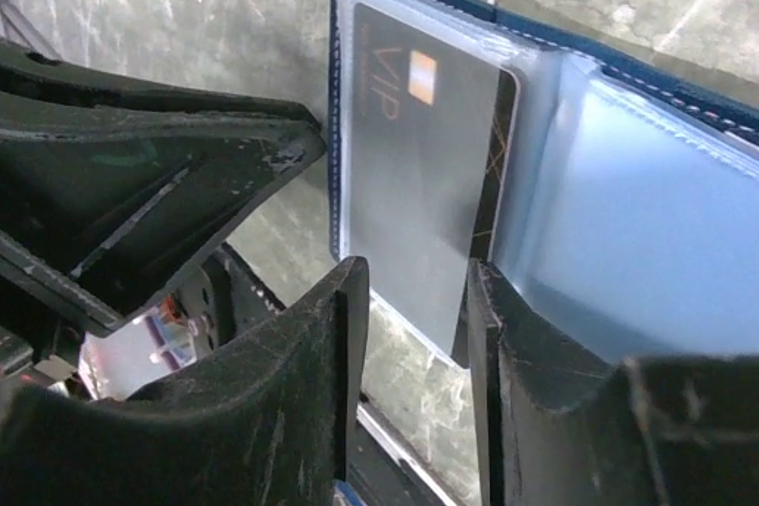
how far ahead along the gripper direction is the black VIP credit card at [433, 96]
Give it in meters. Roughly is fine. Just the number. 0.03
